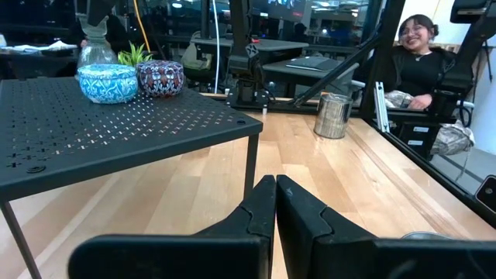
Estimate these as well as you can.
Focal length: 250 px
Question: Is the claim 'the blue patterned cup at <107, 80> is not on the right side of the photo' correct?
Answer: yes

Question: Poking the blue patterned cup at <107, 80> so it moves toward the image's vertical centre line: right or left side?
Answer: left

